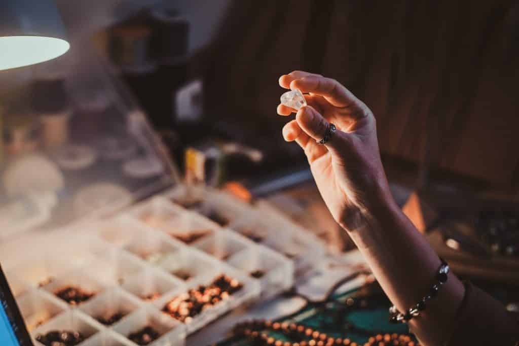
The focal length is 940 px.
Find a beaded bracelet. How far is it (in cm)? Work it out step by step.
Pixel: (422, 303)
Endpoints: (393, 322), (449, 269)
Apparent size = sqrt((449 - 393)**2 + (322 - 269)**2) = 77 px
True size ~ 6.5 cm
Depth = focal length * true size / apparent size = 940 * 6.5 / 77 = 79.4 cm
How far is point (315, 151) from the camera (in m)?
0.823
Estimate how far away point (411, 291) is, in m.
0.789
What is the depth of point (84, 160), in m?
1.122
